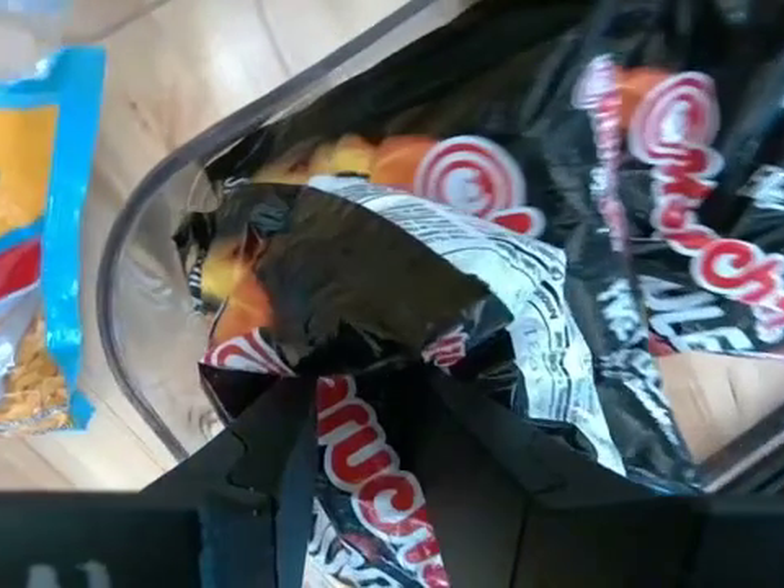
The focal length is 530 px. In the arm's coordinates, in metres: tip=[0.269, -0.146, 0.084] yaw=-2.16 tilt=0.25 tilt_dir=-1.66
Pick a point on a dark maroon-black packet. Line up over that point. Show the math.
Dark maroon-black packet: at (360, 280)
Going straight down, the gripper lands at: (368, 389)
Error right in the picture ≈ -0.004 m
Error up in the picture ≈ 0.024 m
Picture right, in the arm's axes = (cos(yaw), sin(yaw)) = (cos(-2.16), sin(-2.16)) = (-0.556, -0.831)
Picture up, in the arm's axes = (-sin(yaw), cos(yaw)) = (0.831, -0.556)
Move = error right * picture right + error up * picture up = -0.004 * (-0.556, -0.831) + 0.024 * (0.831, -0.556) = (0.022, -0.010) m
New position = tip + move = (0.269, -0.146) + (0.022, -0.010) = (0.291, -0.156) m
Distance to move = sqrt(0.022^2 + (-0.010)^2) = 0.024 m
Lined up to begin with (within 0.02 m)? 0.024 >= 0.02, so no
